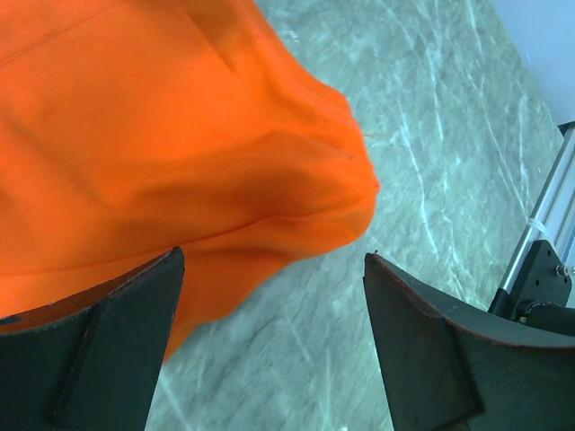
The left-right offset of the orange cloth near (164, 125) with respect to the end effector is 5.9 cm to the left.
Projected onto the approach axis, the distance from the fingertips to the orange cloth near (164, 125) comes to 7.3 cm.
